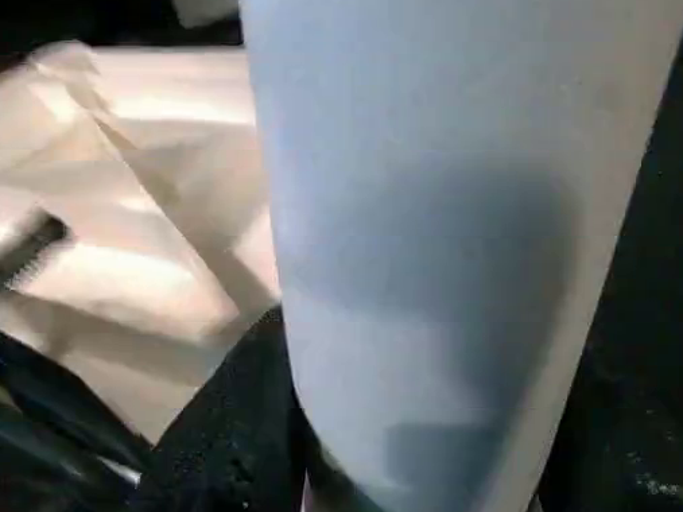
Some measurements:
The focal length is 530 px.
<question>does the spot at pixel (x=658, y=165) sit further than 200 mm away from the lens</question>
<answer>yes</answer>
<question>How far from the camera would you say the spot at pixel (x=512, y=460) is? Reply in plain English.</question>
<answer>65 mm.</answer>
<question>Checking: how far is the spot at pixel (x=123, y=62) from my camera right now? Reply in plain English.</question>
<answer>It's about 436 mm away.</answer>
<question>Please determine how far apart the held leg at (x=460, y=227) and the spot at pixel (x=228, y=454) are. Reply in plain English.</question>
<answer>Approximately 36 mm.</answer>
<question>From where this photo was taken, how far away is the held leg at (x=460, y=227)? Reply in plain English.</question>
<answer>The depth is 49 mm.</answer>
